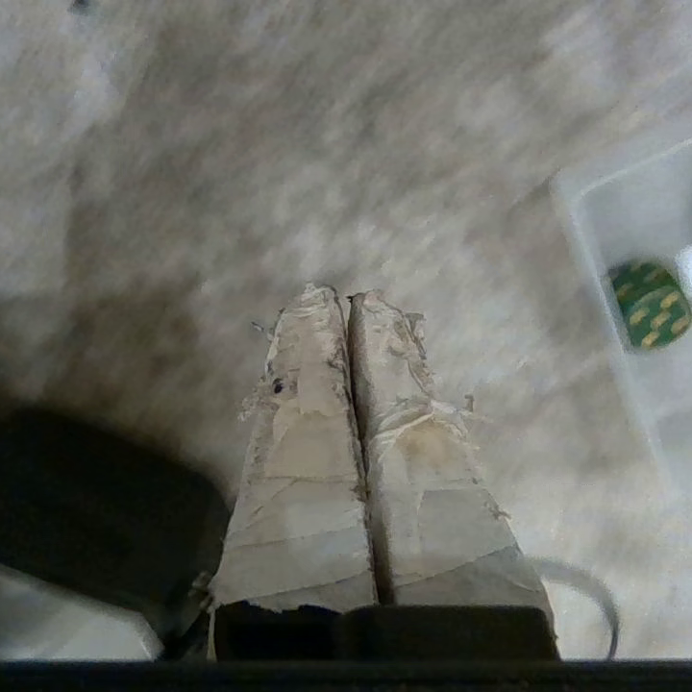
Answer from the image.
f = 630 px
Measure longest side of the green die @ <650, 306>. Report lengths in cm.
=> 6.4 cm.
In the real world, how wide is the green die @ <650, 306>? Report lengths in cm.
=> 4.5 cm.
